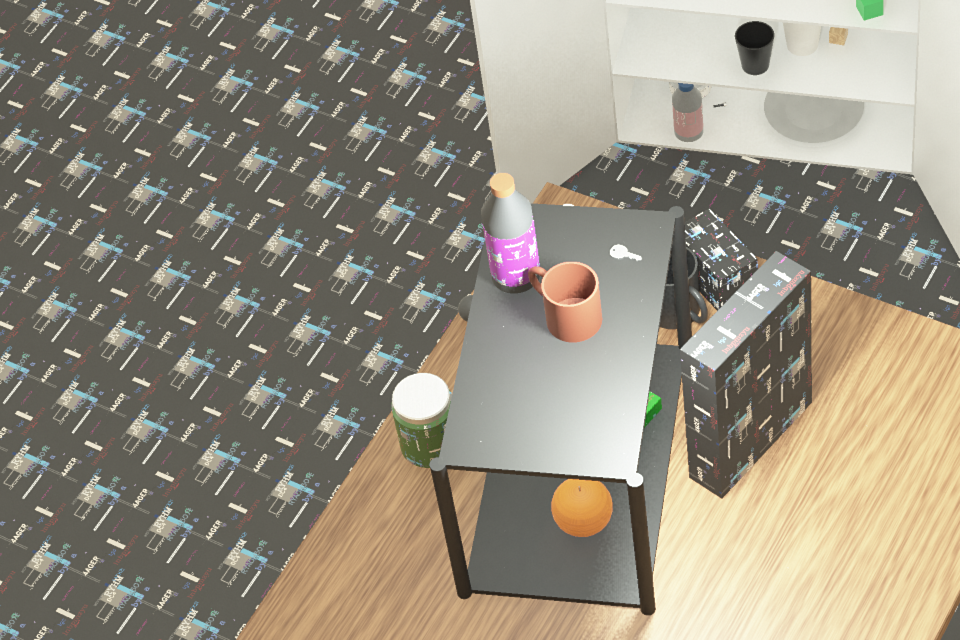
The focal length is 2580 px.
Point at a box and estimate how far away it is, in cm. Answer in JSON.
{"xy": [748, 374], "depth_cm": 335.3}
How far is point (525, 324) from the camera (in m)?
3.325
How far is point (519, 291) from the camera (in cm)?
335.5
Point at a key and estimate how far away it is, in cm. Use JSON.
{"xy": [622, 253], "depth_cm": 337.5}
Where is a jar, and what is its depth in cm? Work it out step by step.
Position in the image: (421, 416)
Edge pixels: (408, 460), (426, 373)
Size in the image = sqrt((426 - 408)^2 + (460 - 373)^2) = 89 px
True size ≈ 12.9 cm
Distance = focal length * true size / size in the image = 2580 * 12.9 / 89 = 374.0 cm
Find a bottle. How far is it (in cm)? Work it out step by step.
Position in the image: (509, 235)
Edge pixels: (485, 236), (534, 229)
Size in the image = sqrt((534 - 485)^2 + (236 - 229)^2) = 49 px
True size ≈ 6.2 cm
Distance = focal length * true size / size in the image = 2580 * 6.2 / 49 = 326.4 cm
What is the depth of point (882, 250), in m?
4.906
